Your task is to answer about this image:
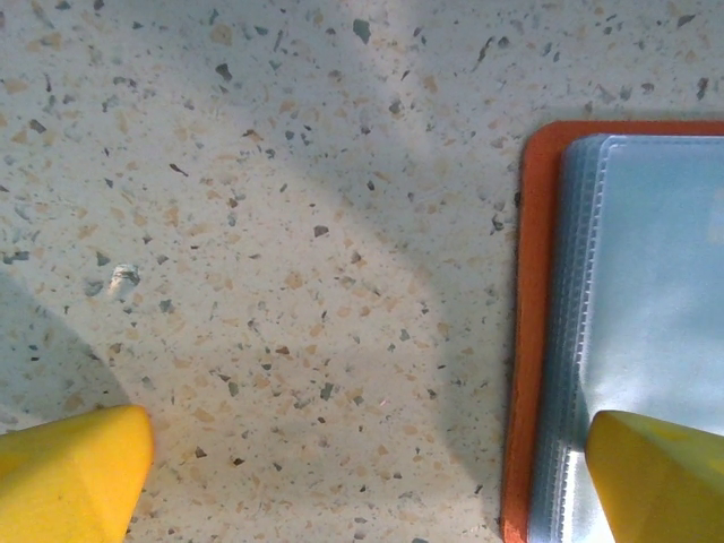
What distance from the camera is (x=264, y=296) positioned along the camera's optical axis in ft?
0.303

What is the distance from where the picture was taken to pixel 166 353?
0.093m

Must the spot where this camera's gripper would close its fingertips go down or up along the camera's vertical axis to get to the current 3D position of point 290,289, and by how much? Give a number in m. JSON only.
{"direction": "up", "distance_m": 0.030}

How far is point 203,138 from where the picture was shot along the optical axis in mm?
86

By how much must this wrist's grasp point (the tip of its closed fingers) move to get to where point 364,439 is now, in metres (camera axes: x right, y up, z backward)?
(-0.001, -0.004, -0.007)

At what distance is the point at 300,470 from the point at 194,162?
0.071m

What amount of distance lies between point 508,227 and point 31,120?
0.097 m

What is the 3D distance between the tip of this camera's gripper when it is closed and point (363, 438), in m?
0.007

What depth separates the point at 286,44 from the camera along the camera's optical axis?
8.5 centimetres

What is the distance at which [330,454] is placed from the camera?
0.099m

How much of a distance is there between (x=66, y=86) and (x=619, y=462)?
127 mm

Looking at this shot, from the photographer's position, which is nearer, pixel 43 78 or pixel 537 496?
pixel 43 78

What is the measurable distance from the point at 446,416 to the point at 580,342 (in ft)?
0.110

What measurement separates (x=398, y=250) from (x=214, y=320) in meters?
0.041

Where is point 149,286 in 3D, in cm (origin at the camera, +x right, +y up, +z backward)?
(-4.4, -0.3, -9.0)

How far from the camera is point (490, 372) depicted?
0.099 metres

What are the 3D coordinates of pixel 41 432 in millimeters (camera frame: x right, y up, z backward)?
(-56, -28, -76)

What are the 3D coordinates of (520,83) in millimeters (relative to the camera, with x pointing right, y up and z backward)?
(33, 38, -89)

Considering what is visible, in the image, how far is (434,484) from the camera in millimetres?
103

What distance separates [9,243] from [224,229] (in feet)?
0.138

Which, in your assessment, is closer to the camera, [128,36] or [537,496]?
[128,36]

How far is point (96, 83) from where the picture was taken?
3.26 inches

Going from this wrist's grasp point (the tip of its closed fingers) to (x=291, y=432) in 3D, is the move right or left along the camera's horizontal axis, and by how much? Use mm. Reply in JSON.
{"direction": "left", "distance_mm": 17}

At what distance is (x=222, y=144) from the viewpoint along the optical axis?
3.41 inches
